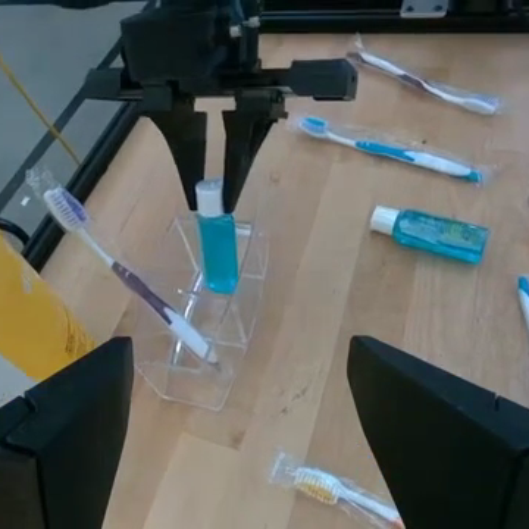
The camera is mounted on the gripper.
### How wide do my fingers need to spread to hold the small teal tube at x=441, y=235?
32 millimetres

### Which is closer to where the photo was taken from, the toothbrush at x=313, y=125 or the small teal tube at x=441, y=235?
the small teal tube

